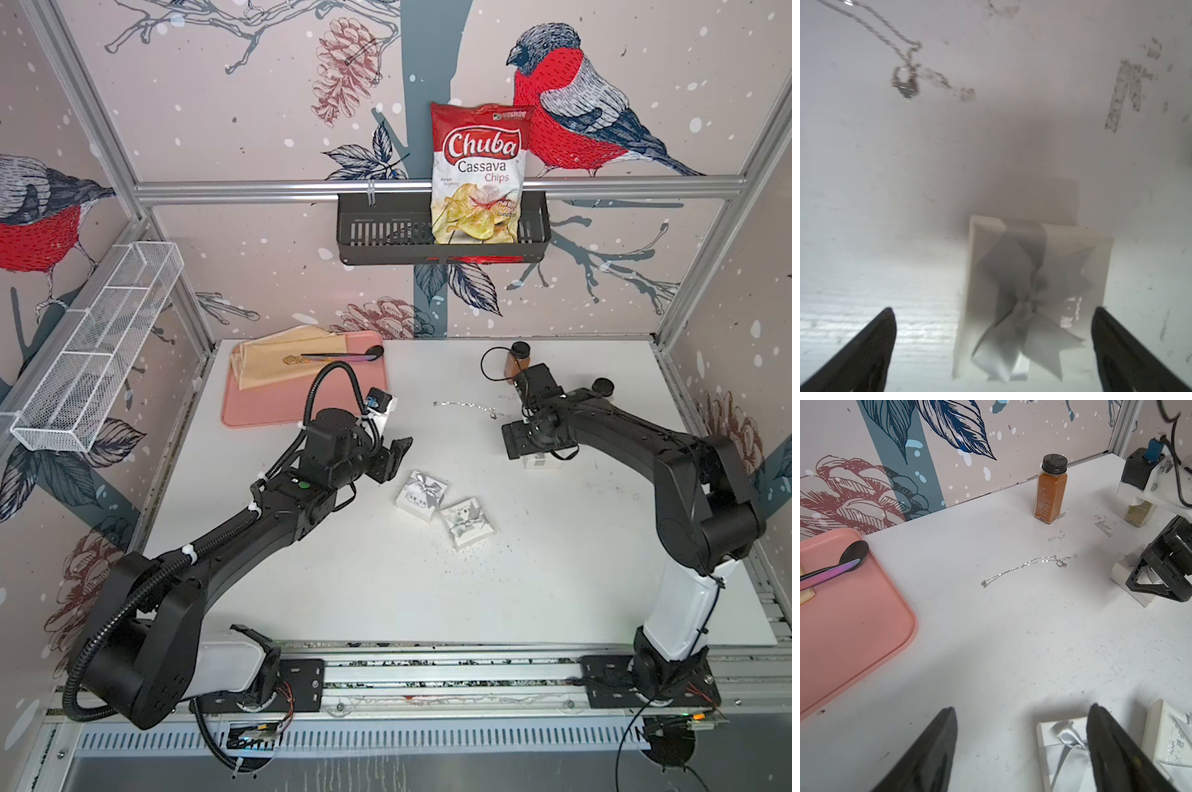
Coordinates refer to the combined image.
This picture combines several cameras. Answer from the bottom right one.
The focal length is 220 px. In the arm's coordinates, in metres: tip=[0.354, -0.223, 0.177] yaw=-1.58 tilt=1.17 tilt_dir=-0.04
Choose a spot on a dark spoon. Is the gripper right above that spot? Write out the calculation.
Dark spoon: pixel (810, 576)
Going straight down, the gripper lands at: (1011, 757)
Gap right in the image ~ -0.299 m
Gap up in the image ~ 0.200 m
Image right, in the arm's axes = (cos(yaw), sin(yaw)) = (cos(-1.58), sin(-1.58)) = (-0.009, -1.000)
Image up, in the arm's axes = (-sin(yaw), cos(yaw)) = (1.000, -0.009)
Move = gap right * image right + gap up * image up = -0.299 * (-0.009, -1.000) + 0.200 * (1.000, -0.009) = (0.203, 0.297) m
Goal = tip + move = (0.354, -0.223) + (0.203, 0.297) = (0.557, 0.074) m
Distance to move = sqrt(0.203**2 + 0.297**2) = 0.360 m
Lined up (within 0.02 m)? 0.360 >= 0.02, so no
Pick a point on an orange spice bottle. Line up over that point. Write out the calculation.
Orange spice bottle: pixel (1049, 491)
Going straight down, the gripper lands at: (1011, 757)
Gap right in the image ~ 0.058 m
Gap up in the image ~ 0.358 m
Image right, in the arm's axes = (cos(yaw), sin(yaw)) = (cos(-1.58), sin(-1.58)) = (-0.009, -1.000)
Image up, in the arm's axes = (-sin(yaw), cos(yaw)) = (1.000, -0.009)
Move = gap right * image right + gap up * image up = 0.058 * (-0.009, -1.000) + 0.358 * (1.000, -0.009) = (0.357, -0.061) m
Goal = tip + move = (0.354, -0.223) + (0.357, -0.061) = (0.711, -0.284) m
Distance to move = sqrt(0.357**2 + (-0.061)**2) = 0.362 m
Lined up already (within 0.02 m)? 0.362 >= 0.02, so no
